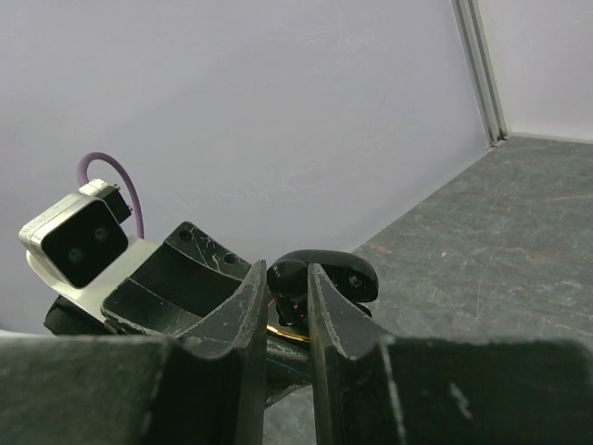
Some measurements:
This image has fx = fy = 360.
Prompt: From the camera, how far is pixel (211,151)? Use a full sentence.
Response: The z-distance from the camera to pixel (211,151) is 61.9 cm.

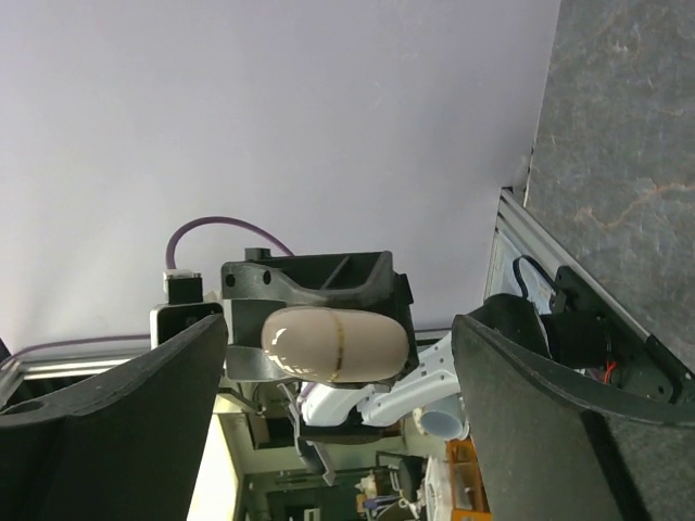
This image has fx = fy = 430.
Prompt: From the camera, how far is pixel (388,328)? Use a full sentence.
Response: The z-distance from the camera to pixel (388,328) is 14.6 cm.

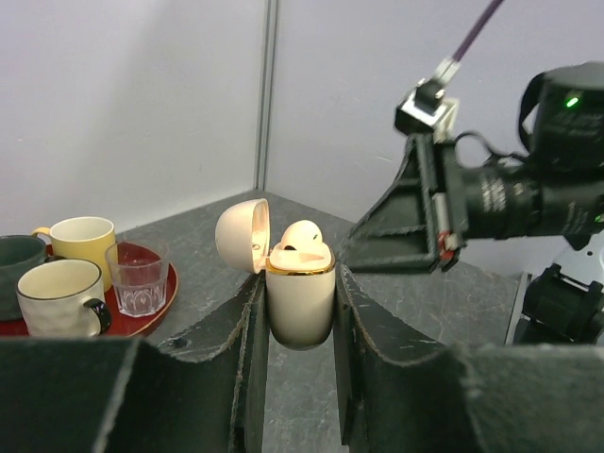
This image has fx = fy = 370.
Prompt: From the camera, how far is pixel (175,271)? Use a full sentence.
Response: The z-distance from the camera to pixel (175,271) is 59.8 cm.

